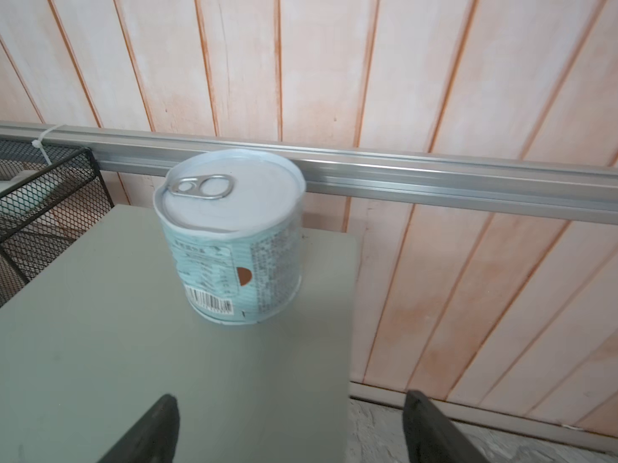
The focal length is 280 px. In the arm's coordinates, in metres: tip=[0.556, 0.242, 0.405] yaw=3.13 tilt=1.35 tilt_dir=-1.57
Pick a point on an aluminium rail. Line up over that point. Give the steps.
Aluminium rail: at (521, 185)
Going straight down, the gripper lands at: (286, 449)
Gap right in the image ≈ 0.184 m
Gap up in the image ≈ 0.154 m
Image right, in the arm's axes = (cos(yaw), sin(yaw)) = (cos(3.13), sin(3.13)) = (-1.000, 0.012)
Image up, in the arm's axes = (-sin(yaw), cos(yaw)) = (-0.012, -1.000)
Move = gap right × image right + gap up × image up = 0.184 × (-1.000, 0.012) + 0.154 × (-0.012, -1.000) = (-0.186, -0.152) m
Goal = tip + move = (0.556, 0.242) + (-0.186, -0.152) = (0.370, 0.090) m
Distance to move = √((-0.186)² + (-0.152)²) = 0.240 m
Lined up before the move (within 0.02 m)? 0.240 ≥ 0.02, so no
